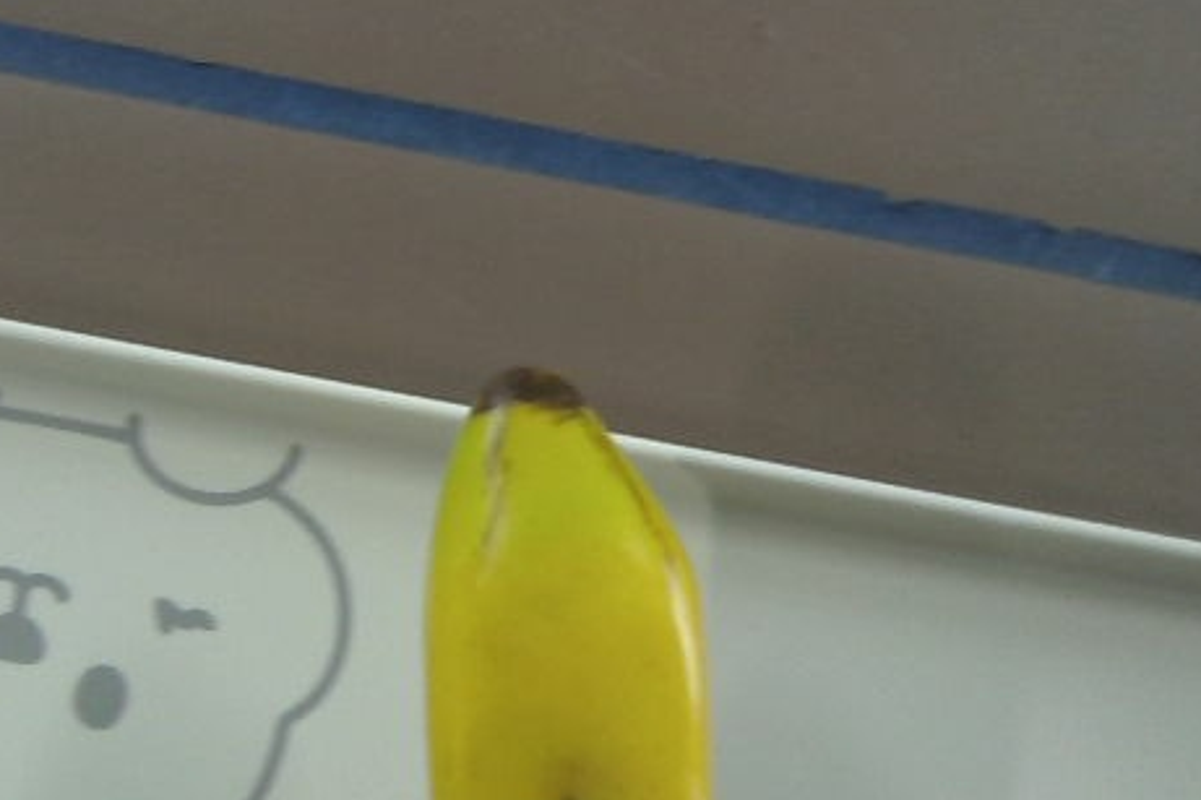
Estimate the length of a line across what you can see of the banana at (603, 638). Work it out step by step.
True size ≈ 3.1 cm
Opposite edges: (425, 644), (701, 635)
Size in pixels = √((701 − 425)² + (644 − 635)²) = 276 px
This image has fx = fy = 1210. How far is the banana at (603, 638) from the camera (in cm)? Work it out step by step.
Distance from the camera = focal length × true size ÷ size in pixels = 1210 × 3.1 ÷ 276 = 13.6 cm
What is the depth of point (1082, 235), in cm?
23.2
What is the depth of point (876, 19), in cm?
23.9
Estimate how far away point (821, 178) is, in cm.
23.2
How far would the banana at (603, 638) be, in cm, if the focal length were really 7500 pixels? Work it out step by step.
Distance from the camera = focal length × true size ÷ size in pixels = 7500 × 3.1 ÷ 276 = 84.2 cm
